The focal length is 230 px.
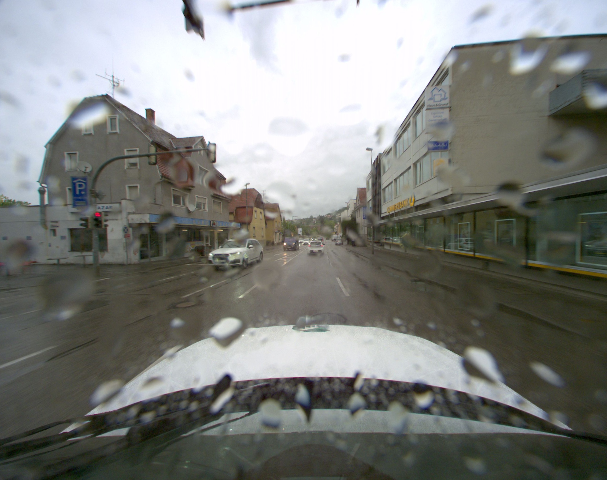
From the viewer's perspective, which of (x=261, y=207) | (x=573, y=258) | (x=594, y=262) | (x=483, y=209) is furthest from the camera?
(x=261, y=207)

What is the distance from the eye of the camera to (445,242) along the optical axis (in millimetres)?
11875

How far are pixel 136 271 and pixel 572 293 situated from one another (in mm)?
17509

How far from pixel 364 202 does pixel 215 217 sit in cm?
2874

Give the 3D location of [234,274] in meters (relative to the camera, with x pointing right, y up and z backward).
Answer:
(-3.41, -1.65, -10.59)

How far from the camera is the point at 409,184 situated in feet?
59.3

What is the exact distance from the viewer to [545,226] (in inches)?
267

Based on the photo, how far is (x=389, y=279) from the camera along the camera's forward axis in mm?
8937

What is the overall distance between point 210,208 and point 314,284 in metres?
21.0

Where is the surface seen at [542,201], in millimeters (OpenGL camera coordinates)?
(6698, 1053, -6484)

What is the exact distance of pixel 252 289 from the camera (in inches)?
291

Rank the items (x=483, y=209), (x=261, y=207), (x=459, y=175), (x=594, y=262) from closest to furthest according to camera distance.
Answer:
(x=594, y=262) → (x=483, y=209) → (x=459, y=175) → (x=261, y=207)

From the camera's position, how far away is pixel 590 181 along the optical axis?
4.71m

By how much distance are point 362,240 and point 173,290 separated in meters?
36.1

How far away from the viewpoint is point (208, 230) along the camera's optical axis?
24.8m

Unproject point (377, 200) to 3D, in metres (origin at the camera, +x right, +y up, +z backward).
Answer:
(8.98, 4.86, -29.24)

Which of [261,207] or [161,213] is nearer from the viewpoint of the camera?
[161,213]

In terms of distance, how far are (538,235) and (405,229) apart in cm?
1471

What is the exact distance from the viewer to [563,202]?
6.67 m

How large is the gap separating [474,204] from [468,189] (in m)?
3.30

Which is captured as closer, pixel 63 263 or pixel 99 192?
pixel 99 192

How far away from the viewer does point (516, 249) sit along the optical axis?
7.78 m

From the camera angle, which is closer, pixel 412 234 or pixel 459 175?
pixel 459 175
